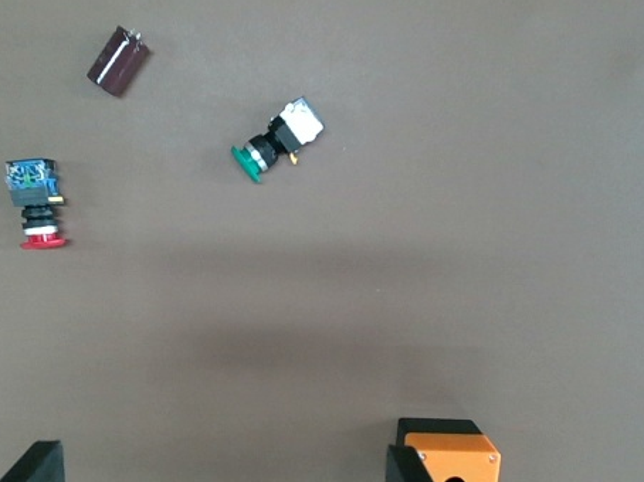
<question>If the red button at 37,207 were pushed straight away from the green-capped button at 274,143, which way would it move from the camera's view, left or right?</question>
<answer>Left</answer>
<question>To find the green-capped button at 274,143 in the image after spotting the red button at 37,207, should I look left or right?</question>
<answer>Right</answer>
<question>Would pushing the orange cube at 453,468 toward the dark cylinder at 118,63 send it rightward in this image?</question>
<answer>No</answer>
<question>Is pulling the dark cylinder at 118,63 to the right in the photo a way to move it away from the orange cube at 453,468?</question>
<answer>No</answer>
